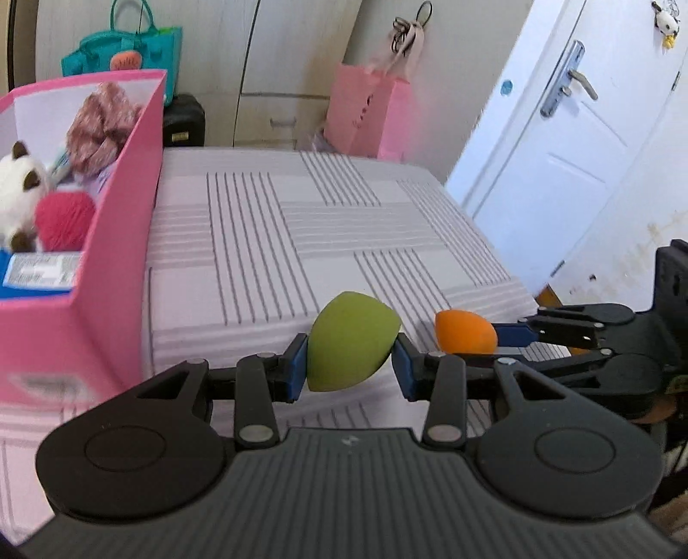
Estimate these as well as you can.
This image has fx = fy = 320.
Question: Would it be incorrect to say the pink tote sits farther from the lens than the green egg-shaped sponge?
[a] no
[b] yes
Answer: a

Question: If a photographer sorted just the pink tote and the green egg-shaped sponge into near and far layers, would the pink tote go in the foreground or the background?
[a] the background
[b] the foreground
Answer: a

Question: Does the pink box at x=77, y=342 come after or before the image centre in a right-to-left scan?
[a] after
[b] before
Answer: a

Question: Should the camera swing left or right to carry the pink box at x=77, y=342 away from the centre of the view?
[a] right
[b] left
Answer: a

